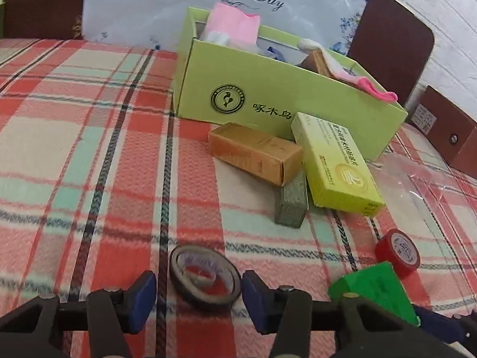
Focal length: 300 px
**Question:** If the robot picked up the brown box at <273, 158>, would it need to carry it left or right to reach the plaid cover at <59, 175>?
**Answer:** Left.

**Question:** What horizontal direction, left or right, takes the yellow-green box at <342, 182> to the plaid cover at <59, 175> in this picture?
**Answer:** Left.

